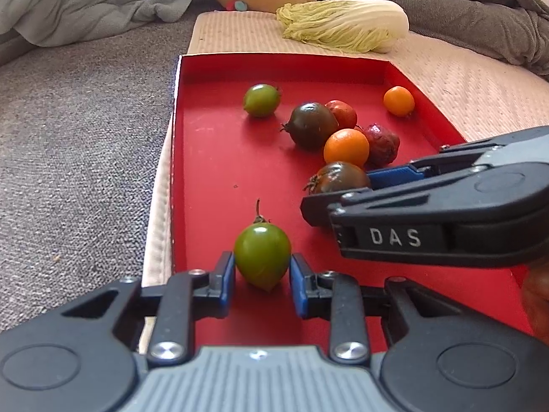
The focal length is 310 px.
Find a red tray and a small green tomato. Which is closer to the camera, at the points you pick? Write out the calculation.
Red tray: pixel (213, 161), depth ≈ 23.1 cm
Small green tomato: pixel (262, 256), depth ≈ 14.4 cm
Depths: 14.4 < 23.1
Closer: small green tomato
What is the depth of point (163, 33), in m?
0.43
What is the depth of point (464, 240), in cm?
7.3
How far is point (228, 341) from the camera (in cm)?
14.5
